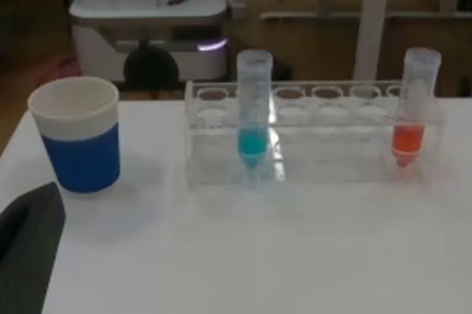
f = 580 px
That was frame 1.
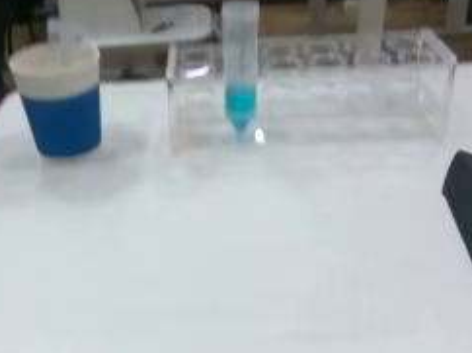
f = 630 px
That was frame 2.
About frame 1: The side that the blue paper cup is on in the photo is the left.
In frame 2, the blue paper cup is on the left.
